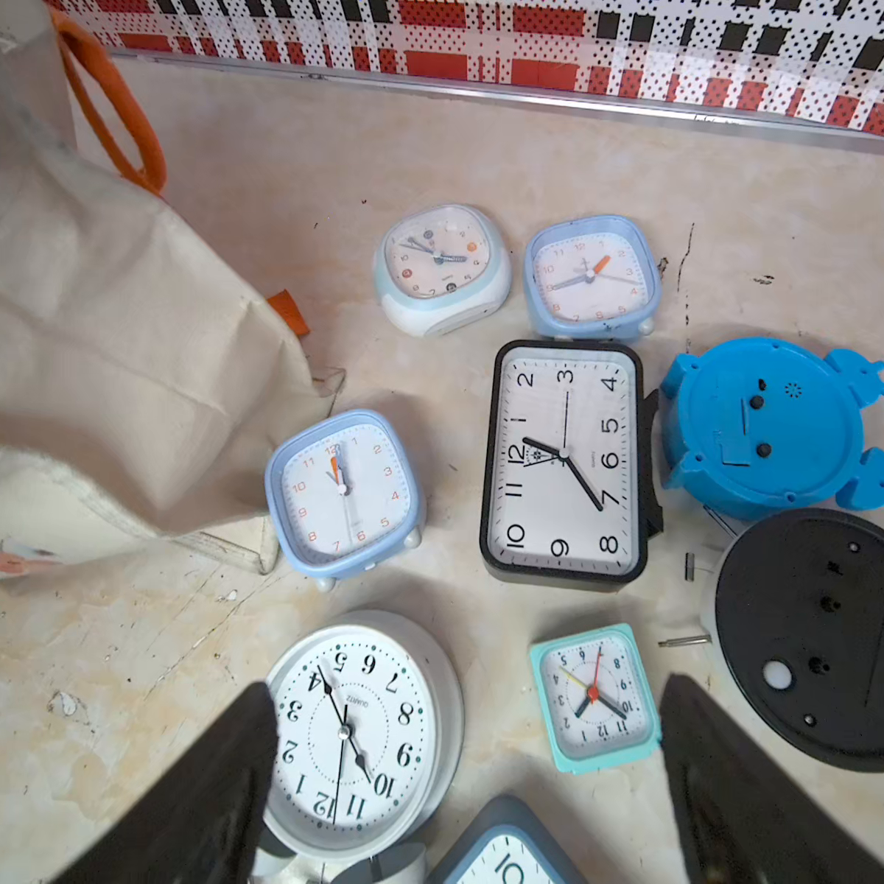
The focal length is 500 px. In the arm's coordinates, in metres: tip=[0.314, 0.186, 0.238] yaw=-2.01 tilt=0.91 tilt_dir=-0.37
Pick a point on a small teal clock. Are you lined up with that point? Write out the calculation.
Small teal clock: pixel (588, 670)
Going straight down, the gripper lands at: (491, 695)
Error right in the picture ~ 0.056 m
Error up in the picture ~ 0.013 m
Picture right, in the arm's axes = (cos(yaw), sin(yaw)) = (cos(-2.01), sin(-2.01)) = (-0.425, -0.905)
Picture up, in the arm's axes = (-sin(yaw), cos(yaw)) = (0.905, -0.425)
Move = error right * picture right + error up * picture up = 0.056 * (-0.425, -0.905) + 0.013 * (0.905, -0.425) = (-0.012, -0.056) m
Goal = tip + move = (0.314, 0.186) + (-0.012, -0.056) = (0.302, 0.130) m
Distance to move = sqrt((-0.012)**2 + (-0.056)**2) = 0.057 m
Lined up (within 0.02 m)? 0.057 >= 0.02, so no
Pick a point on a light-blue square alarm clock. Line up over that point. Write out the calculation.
Light-blue square alarm clock: pixel (343, 486)
Going straight down, the gripper lands at: (491, 695)
Error right in the picture ~ -0.091 m
Error up in the picture ~ 0.112 m
Picture right, in the arm's axes = (cos(yaw), sin(yaw)) = (cos(-2.01), sin(-2.01)) = (-0.425, -0.905)
Picture up, in the arm's axes = (-sin(yaw), cos(yaw)) = (0.905, -0.425)
Move = error right * picture right + error up * picture up = -0.091 * (-0.425, -0.905) + 0.112 * (0.905, -0.425) = (0.140, 0.035) m
Goal = tip + move = (0.314, 0.186) + (0.140, 0.035) = (0.454, 0.221) m
Distance to move = sqrt(0.140**2 + 0.035**2) = 0.144 m
Lined up before moving (within 0.02 m)? 0.144 >= 0.02, so no
